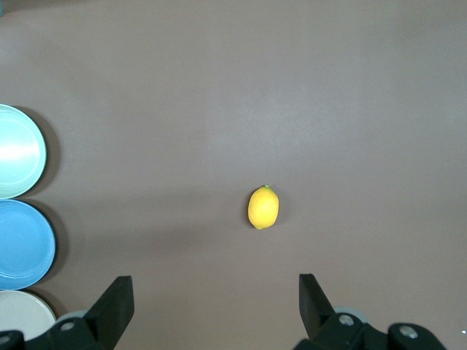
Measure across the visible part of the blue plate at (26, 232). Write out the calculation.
Real size ≈ 17.9 cm
Edge pixels: (27, 204), (27, 286)
Size in pixels = 286 − 204 = 82 px
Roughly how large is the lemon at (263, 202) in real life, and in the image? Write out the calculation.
Real size ≈ 8.9 cm
Edge pixels: (263, 186), (263, 228)
Size in pixels = 228 − 186 = 42 px
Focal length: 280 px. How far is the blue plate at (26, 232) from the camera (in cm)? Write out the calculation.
Distance = focal length × real size ÷ size in pixels = 280 × 17.9 ÷ 82 = 61.1 cm
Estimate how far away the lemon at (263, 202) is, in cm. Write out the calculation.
Distance = focal length × real size ÷ size in pixels = 280 × 8.9 ÷ 42 = 59.3 cm
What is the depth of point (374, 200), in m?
0.639
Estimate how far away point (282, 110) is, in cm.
62.3
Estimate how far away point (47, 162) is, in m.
0.623
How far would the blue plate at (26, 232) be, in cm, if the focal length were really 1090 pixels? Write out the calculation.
Distance = focal length × real size ÷ size in pixels = 1090 × 17.9 ÷ 82 = 237.9 cm
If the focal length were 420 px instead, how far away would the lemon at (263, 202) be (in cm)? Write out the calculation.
Distance = focal length × real size ÷ size in pixels = 420 × 8.9 ÷ 42 = 89.0 cm
